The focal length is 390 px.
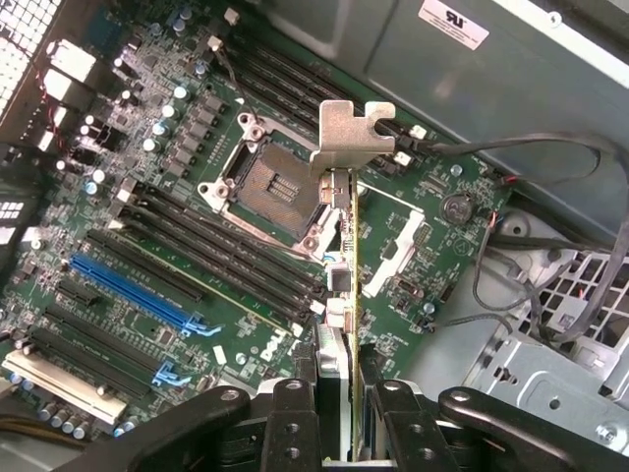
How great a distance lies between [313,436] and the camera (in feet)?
0.266

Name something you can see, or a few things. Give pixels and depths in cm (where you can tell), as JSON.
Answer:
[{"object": "gpu", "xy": [346, 266]}, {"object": "processor socket", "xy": [265, 182], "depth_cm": 26.9}]

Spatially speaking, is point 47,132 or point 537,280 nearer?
point 47,132

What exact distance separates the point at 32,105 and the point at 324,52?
19.1cm

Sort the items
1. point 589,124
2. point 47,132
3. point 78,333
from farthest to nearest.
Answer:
point 78,333
point 47,132
point 589,124

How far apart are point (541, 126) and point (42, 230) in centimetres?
32.0

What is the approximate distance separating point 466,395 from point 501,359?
122 mm

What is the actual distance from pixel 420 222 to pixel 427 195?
2.24 inches

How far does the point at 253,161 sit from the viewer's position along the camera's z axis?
0.267 m

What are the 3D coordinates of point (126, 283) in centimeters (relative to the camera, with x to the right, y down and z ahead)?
(-13.1, 3.0, 27.0)

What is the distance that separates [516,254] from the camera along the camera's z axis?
30.1cm

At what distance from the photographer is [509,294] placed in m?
0.298

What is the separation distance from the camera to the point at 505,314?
0.988 feet

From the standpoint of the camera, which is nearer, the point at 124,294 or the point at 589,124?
the point at 589,124

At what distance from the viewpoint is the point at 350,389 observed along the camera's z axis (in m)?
0.127

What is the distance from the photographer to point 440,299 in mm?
276

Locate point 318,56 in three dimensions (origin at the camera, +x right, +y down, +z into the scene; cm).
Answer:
(0.4, -12.7, 26.6)

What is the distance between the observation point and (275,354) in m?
0.280
